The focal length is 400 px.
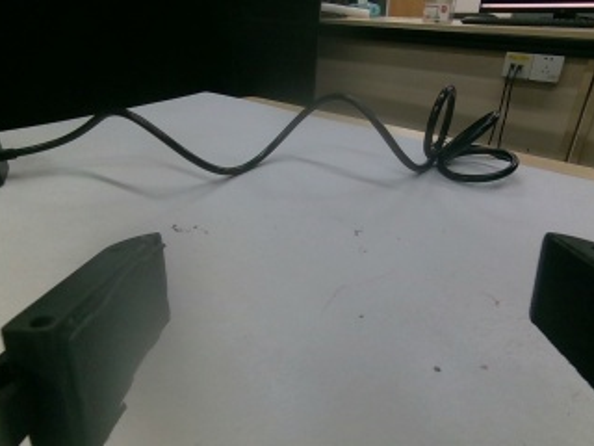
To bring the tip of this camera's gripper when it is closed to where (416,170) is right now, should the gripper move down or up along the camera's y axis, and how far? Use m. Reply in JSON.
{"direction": "up", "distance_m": 0.058}

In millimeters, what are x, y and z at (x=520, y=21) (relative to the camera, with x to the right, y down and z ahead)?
(751, -676, 1316)

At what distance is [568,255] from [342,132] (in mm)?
423

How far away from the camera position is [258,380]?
6.90 inches

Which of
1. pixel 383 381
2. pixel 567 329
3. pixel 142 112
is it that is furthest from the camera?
pixel 142 112

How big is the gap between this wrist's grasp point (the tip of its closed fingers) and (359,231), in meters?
0.174

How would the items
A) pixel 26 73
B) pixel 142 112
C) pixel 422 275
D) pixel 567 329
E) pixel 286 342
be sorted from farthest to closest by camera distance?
pixel 26 73, pixel 142 112, pixel 422 275, pixel 286 342, pixel 567 329

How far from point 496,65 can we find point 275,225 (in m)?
1.356

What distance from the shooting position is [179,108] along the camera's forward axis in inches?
23.28

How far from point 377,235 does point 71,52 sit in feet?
2.433

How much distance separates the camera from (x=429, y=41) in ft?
4.744

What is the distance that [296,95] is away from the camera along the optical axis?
116.6 cm

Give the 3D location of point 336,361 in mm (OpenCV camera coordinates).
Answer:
(19, 63, 184)

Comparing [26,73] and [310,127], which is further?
[26,73]

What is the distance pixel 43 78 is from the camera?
73.8 cm

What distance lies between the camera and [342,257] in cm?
25.6

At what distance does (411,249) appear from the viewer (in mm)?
262

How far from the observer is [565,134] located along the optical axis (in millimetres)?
1279

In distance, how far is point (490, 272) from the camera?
0.239 m

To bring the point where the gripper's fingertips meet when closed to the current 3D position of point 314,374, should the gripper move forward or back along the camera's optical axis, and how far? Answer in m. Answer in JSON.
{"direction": "forward", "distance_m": 0.065}

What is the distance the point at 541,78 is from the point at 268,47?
0.869 meters

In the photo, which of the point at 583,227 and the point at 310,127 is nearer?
the point at 583,227

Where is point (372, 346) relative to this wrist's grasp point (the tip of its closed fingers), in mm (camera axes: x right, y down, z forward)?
(23, 50, 79)

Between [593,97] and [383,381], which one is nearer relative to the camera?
[383,381]

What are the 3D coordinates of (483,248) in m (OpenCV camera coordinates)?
(0.125, 0.017, 0.264)

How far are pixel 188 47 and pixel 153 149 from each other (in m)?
0.564

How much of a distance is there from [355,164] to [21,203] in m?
0.289
